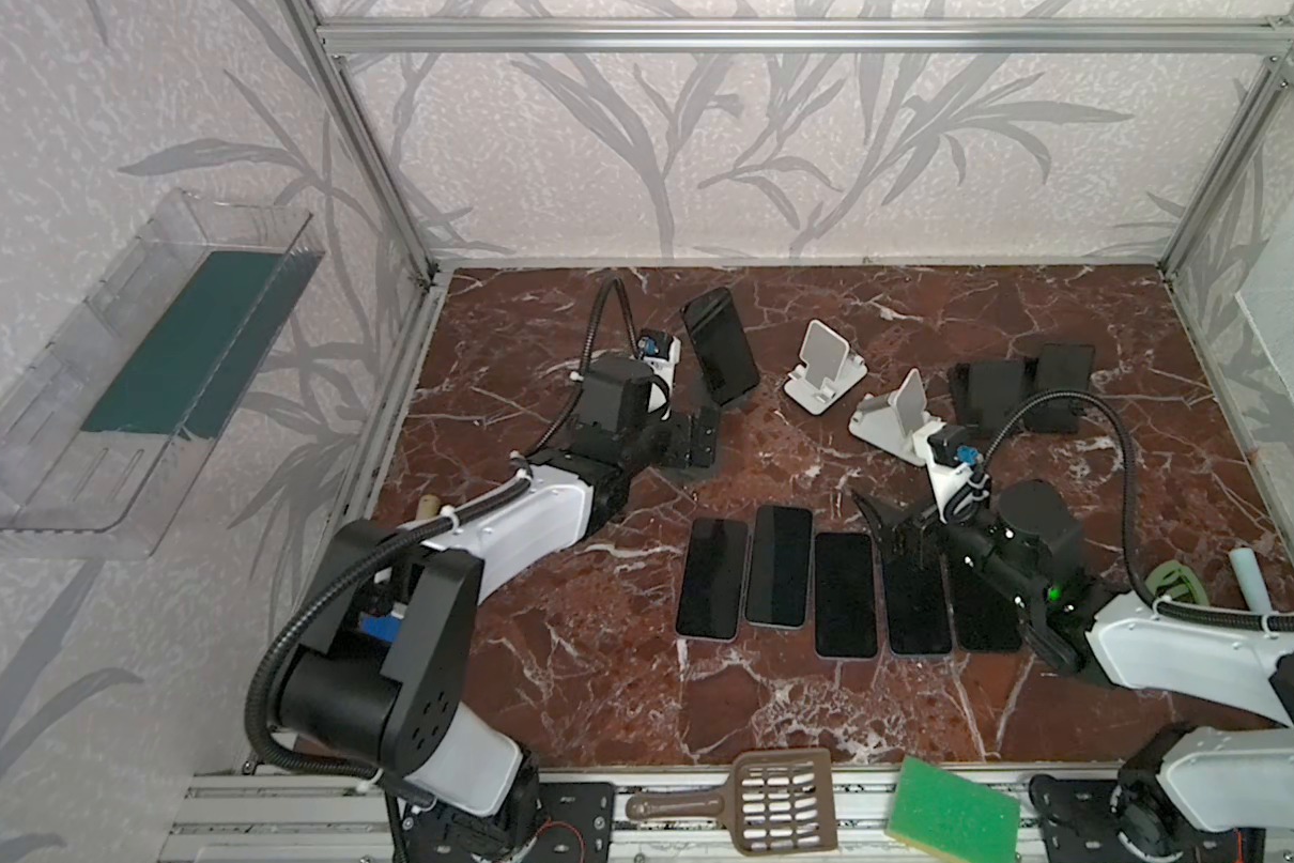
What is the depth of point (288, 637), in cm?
42.4
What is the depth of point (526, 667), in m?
0.857
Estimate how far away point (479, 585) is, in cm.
48.8
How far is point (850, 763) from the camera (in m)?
0.798
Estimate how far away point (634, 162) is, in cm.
115.0
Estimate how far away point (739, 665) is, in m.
0.859
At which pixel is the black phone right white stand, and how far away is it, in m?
(983, 604), 0.740 m
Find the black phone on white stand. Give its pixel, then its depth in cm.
(782, 530), 96.4 cm
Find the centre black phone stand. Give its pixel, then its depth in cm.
(986, 394), 100.5 cm
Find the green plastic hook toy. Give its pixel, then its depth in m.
(1171, 582), 0.912 m
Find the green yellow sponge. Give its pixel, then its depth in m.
(966, 821), 0.740 m
